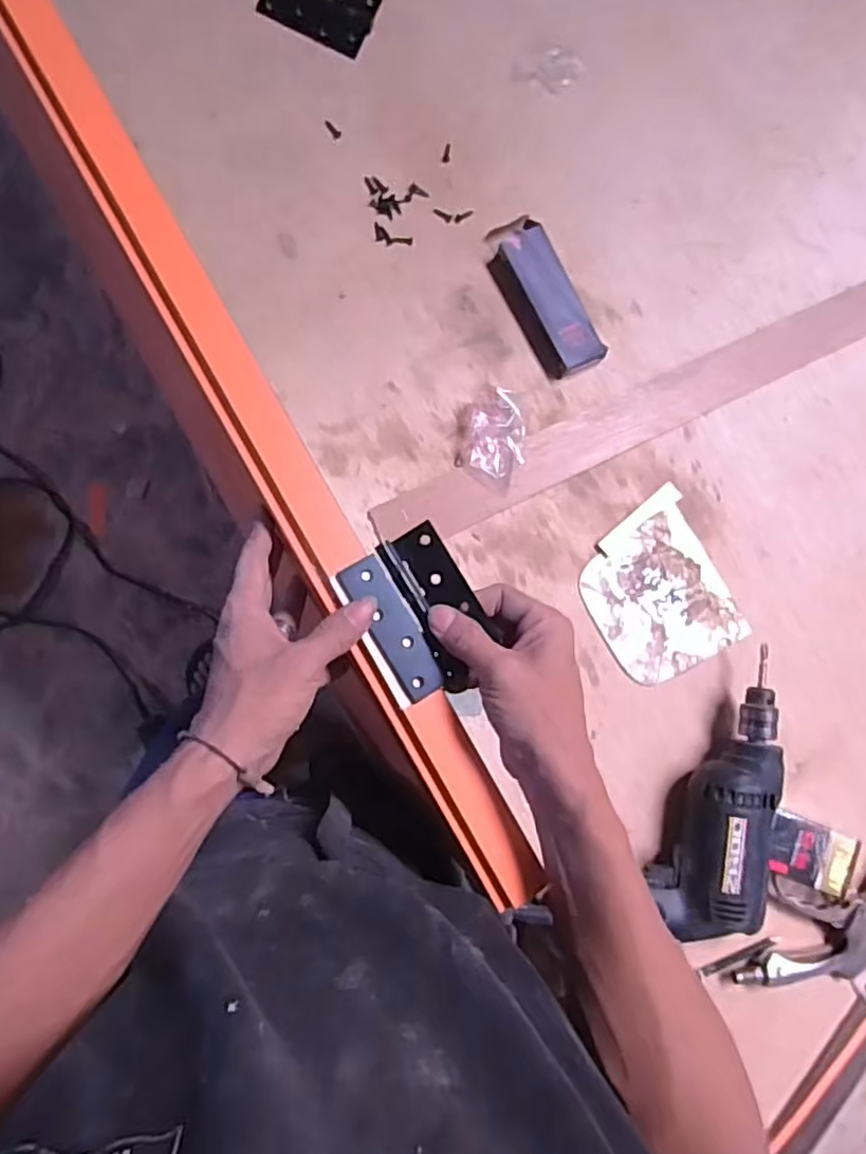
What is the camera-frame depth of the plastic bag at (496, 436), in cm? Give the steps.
Opposite edges: (500, 386), (492, 482)
Physical size across the view ≈ 8.8 cm
Size in pixels = √((500 - 492)² + (482 - 386)²) = 96 px
Focal length ≈ 660 px
Distance from the camera = focal length · physical size / size in pixels = 660 · 8.8 / 96 = 60.5 cm
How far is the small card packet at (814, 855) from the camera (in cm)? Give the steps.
Opposite edges: (770, 840), (854, 875)
Physical size across the view ≈ 8.4 cm
Size in pixels = √((854 - 770)² + (875 - 840)²) = 91 px
Distance from the camera = focal length · physical size / size in pixels = 660 · 8.4 / 91 = 60.9 cm
